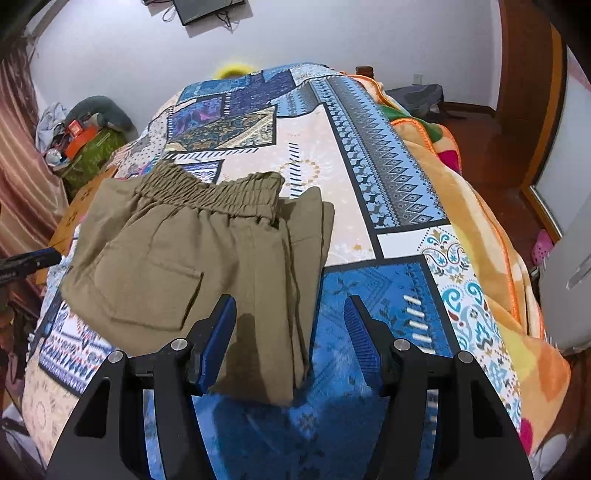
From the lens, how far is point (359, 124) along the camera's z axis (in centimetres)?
29.4

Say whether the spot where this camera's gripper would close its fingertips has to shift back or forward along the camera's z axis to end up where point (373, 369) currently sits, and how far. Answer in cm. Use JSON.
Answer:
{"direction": "back", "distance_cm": 6.2}

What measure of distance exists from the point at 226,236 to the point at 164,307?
0.071m

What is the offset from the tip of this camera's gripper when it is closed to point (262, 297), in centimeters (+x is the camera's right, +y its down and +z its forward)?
(-1.8, -0.2, 1.5)

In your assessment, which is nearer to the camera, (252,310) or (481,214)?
(252,310)

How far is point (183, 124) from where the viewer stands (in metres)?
0.549

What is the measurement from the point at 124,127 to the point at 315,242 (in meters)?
1.836

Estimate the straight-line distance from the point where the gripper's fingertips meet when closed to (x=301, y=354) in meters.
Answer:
0.033

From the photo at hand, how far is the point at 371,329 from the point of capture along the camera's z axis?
83mm

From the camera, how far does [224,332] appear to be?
0.092m

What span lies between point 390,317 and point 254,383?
101 millimetres

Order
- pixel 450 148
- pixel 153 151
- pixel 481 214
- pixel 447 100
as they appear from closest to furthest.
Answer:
pixel 481 214
pixel 450 148
pixel 153 151
pixel 447 100

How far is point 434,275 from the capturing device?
0.157 m

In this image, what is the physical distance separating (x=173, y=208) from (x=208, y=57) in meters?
1.452

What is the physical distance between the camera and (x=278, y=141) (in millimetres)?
325

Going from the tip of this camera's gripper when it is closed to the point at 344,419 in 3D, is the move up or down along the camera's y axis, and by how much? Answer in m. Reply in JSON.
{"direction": "down", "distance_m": 0.070}

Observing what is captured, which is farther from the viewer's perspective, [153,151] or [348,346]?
[153,151]

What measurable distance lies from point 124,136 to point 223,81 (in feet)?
4.258

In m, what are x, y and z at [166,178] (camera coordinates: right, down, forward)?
(-0.134, -0.072, 0.217)

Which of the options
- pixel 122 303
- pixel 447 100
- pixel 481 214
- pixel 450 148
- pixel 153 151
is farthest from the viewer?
pixel 447 100

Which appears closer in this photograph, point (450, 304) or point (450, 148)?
point (450, 304)

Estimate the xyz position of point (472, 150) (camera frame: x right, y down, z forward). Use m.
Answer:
(1.124, -0.577, 0.963)

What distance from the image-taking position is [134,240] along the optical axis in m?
0.162

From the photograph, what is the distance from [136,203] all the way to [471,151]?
61.84 inches

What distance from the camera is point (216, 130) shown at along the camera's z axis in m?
0.352

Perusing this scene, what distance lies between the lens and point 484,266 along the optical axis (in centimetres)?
15.5

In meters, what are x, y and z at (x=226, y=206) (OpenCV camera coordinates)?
(-0.053, -0.033, 0.190)
